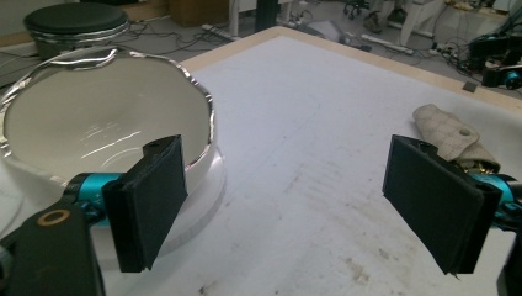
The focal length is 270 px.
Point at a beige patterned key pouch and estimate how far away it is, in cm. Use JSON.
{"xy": [445, 132], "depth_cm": 31.2}
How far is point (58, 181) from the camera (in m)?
0.14
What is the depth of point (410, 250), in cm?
22.4
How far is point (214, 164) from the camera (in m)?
0.26
